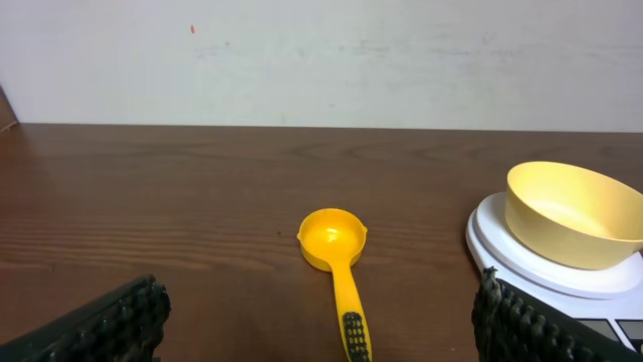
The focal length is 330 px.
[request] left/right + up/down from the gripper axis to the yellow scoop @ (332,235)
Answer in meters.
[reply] Move the gripper 0.009 meters right and 0.134 meters down.
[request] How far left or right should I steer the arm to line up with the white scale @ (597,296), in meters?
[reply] I'd say 0.221 meters right.
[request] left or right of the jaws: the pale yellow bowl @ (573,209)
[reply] Hmm, right.
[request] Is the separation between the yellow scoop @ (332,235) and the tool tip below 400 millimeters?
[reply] yes
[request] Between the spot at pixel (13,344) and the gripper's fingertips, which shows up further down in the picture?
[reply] In the picture, the spot at pixel (13,344) appears further down.
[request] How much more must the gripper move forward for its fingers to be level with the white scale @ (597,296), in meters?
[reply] Something like 0.123 meters.
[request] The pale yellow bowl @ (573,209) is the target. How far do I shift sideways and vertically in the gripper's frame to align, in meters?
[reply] Move 0.253 meters right and 0.098 meters down.
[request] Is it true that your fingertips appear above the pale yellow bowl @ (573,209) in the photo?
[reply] No.
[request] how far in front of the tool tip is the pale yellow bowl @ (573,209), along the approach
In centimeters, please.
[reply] Close to 21.2 centimeters.
